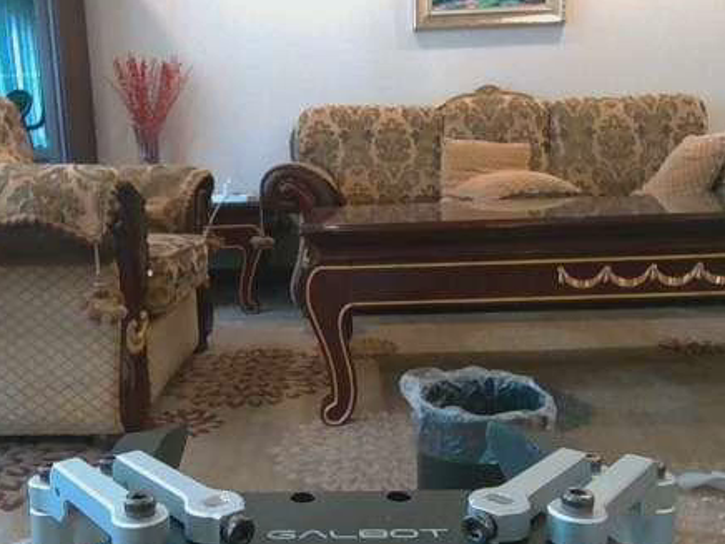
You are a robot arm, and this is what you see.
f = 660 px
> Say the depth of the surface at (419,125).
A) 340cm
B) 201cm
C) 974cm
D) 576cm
A
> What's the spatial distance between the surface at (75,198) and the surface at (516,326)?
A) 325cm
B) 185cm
B
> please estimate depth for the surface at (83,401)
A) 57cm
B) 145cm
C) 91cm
B
